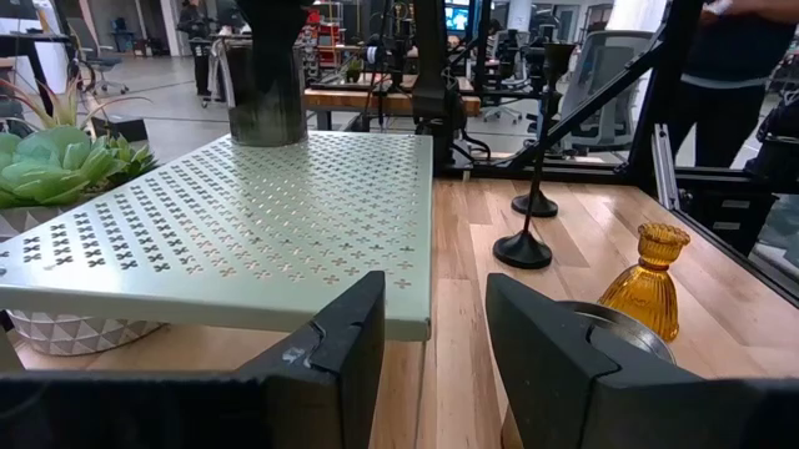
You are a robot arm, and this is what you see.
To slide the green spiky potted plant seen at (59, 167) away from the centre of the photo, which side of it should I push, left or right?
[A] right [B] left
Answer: A
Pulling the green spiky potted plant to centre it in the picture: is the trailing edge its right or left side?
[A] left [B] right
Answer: A
